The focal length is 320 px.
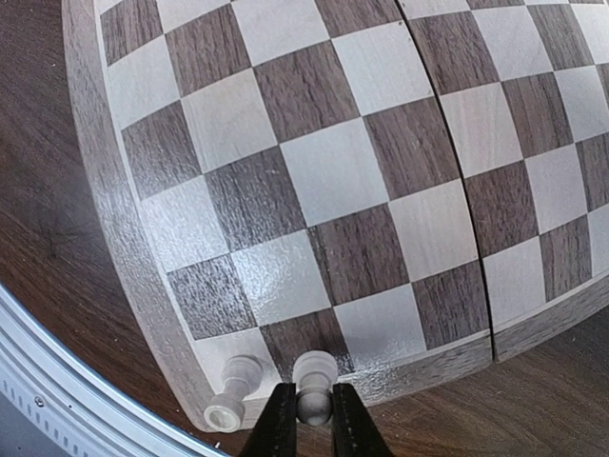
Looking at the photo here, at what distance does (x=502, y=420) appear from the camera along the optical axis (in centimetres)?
14.7

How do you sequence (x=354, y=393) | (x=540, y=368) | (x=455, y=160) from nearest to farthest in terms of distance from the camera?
(x=354, y=393)
(x=455, y=160)
(x=540, y=368)

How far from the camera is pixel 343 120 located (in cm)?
10.5

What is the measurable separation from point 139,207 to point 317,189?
0.070 metres

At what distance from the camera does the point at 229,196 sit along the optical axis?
113mm

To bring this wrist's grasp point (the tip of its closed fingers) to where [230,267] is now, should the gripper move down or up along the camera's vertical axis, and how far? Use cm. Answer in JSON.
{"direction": "up", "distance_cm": 3.9}

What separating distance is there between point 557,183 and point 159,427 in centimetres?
25.0

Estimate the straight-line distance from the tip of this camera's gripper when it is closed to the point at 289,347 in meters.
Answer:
0.030

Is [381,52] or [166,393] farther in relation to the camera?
[166,393]

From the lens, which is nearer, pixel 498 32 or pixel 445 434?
pixel 498 32

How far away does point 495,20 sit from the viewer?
9.4cm

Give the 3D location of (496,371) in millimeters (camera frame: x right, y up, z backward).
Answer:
(101, -79, -142)

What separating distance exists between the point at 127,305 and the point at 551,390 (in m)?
0.253

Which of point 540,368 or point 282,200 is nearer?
point 282,200

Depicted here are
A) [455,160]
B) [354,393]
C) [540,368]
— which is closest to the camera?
[354,393]

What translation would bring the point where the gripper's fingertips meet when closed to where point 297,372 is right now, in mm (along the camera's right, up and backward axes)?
(-6, 3, -14)

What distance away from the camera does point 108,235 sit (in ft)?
0.391

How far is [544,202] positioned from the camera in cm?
10.4

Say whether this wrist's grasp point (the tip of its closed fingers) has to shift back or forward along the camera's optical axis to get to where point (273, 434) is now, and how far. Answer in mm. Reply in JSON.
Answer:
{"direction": "back", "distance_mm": 28}

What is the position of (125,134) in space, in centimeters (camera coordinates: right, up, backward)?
(-7.4, 3.7, -11.2)

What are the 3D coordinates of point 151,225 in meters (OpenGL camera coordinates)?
(-0.062, 0.000, -0.117)

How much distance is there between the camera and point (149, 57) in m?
0.107

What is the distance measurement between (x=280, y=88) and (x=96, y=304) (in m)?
0.151

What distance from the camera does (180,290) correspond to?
120 millimetres

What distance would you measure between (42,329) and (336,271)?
20.6cm

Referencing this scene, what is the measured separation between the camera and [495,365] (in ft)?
0.464

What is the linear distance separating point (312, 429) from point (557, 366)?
148mm
